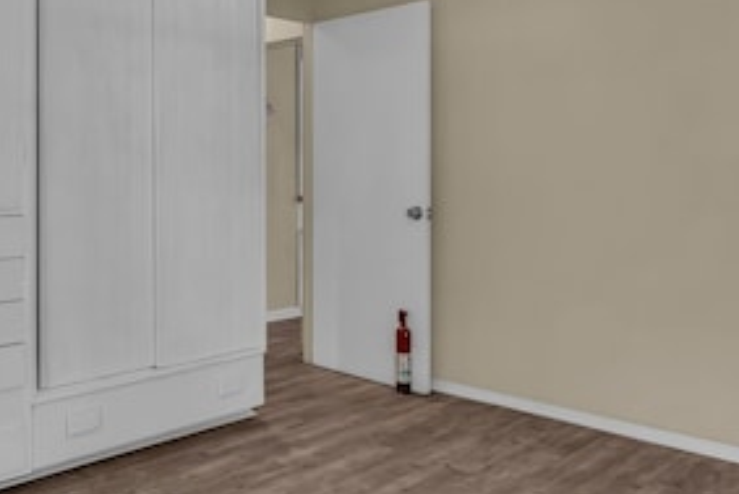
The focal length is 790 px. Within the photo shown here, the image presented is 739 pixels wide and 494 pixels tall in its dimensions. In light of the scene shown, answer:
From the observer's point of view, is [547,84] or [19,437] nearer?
[19,437]

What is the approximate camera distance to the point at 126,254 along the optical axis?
10.5 feet

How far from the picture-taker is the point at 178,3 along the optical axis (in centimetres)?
335

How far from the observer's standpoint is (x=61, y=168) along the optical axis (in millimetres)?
2926

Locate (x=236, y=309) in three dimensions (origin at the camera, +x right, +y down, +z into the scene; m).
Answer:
(-0.65, 0.30, 3.75)

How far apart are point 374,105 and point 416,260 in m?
0.91

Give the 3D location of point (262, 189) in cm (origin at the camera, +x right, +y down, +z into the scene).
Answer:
(-53, -28, 384)

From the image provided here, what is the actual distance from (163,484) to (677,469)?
6.96 feet

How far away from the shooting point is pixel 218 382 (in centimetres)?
367

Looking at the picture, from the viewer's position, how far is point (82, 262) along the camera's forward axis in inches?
119

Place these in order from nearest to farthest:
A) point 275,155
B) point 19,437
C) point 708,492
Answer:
1. point 19,437
2. point 708,492
3. point 275,155

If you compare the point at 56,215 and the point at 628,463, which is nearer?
the point at 56,215

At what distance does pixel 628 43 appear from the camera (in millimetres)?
3937

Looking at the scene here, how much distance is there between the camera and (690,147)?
3.83 metres

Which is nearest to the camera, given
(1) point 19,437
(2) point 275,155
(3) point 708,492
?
(1) point 19,437

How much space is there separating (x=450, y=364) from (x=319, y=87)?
1.78 m

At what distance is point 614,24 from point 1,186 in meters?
2.88

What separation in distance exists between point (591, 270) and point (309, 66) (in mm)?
2015

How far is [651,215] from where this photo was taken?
13.0 feet

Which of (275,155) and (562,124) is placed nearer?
(562,124)

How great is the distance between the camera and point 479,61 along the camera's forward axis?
14.3 feet

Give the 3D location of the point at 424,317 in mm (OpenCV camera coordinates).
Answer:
(263, 374, 4504)

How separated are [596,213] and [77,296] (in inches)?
97.7
